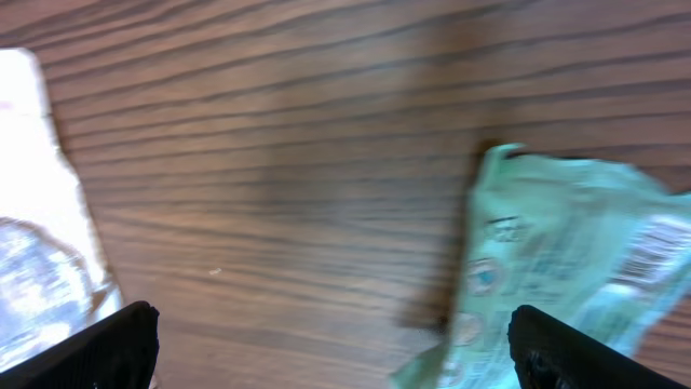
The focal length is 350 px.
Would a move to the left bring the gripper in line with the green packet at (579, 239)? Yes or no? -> no
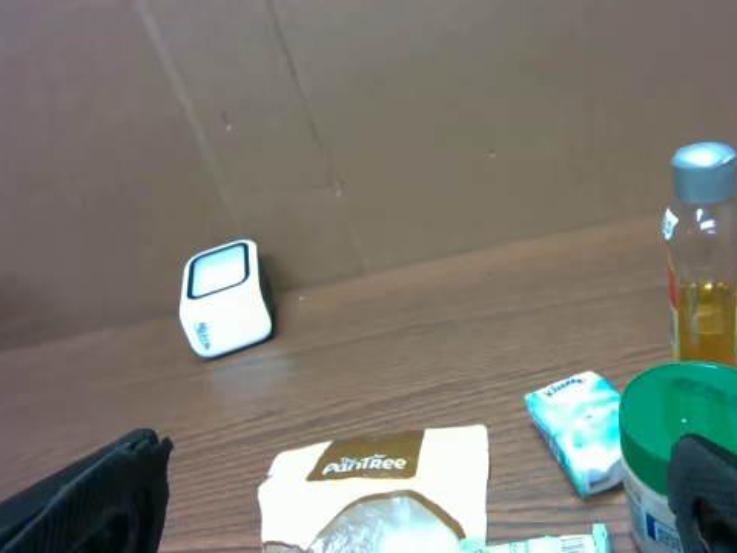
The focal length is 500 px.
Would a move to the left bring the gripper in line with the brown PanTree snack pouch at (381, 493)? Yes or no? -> yes
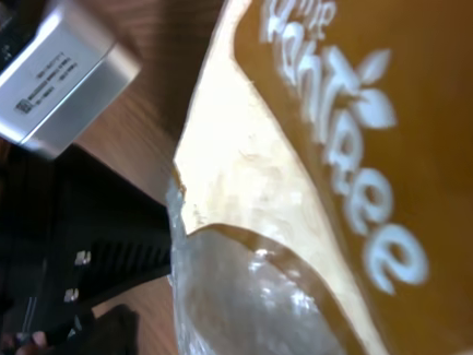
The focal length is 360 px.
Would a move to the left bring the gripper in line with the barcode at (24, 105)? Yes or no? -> yes
